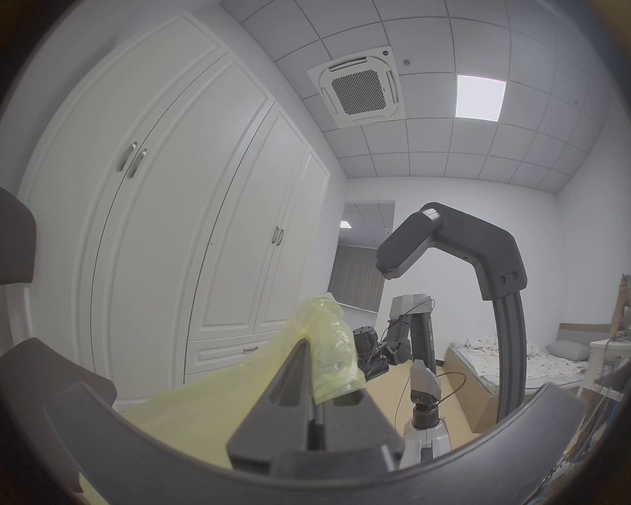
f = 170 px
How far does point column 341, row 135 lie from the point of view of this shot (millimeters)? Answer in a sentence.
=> In this image, the depth of point column 341, row 135 is roughly 2211 millimeters.
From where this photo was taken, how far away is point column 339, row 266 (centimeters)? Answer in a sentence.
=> In this image, the depth of point column 339, row 266 is roughly 663.7 centimeters.
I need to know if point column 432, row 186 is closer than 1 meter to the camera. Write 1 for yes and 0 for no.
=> 0
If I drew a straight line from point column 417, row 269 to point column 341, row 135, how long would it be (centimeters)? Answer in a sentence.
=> The segment joining point column 417, row 269 and point column 341, row 135 has a length of 227.1 centimeters.
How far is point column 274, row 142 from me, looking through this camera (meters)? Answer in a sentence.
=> Point column 274, row 142 has a depth from the camera of 0.861 meters.
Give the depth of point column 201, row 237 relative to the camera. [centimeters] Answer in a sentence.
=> In camera coordinates, point column 201, row 237 has a depth of 62.0 centimeters.
